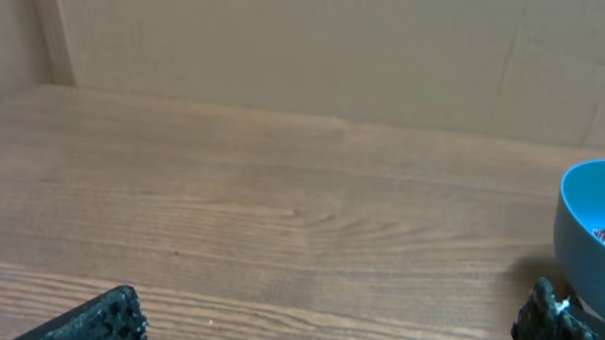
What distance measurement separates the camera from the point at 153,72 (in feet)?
2.112

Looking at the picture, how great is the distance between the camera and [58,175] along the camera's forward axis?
448 mm

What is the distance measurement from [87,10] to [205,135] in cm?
27.5

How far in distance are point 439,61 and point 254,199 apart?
33.5cm

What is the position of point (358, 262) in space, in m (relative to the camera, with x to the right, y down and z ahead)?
(0.049, 0.081, 0.344)

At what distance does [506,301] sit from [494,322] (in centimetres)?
2.8

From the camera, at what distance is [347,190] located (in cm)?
44.2

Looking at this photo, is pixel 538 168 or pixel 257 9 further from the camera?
pixel 257 9

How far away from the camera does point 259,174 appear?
46.5 cm

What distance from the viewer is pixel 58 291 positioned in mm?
312

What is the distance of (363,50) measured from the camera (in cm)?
56.6

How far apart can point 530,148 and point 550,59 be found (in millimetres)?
127

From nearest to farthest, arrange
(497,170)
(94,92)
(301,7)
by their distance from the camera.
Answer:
(497,170), (301,7), (94,92)

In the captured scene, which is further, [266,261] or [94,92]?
[94,92]

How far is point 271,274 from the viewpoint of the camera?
1.083 ft

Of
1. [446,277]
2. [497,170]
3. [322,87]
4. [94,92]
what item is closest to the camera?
[446,277]

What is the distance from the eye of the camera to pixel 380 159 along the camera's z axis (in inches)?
19.97

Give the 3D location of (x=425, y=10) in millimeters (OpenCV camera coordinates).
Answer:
(167, -217, 524)

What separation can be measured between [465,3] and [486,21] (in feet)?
0.126

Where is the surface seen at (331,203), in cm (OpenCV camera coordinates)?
(3.1, 3.5, 42.0)

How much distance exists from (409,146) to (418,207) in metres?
0.146

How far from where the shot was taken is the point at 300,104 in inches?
24.58
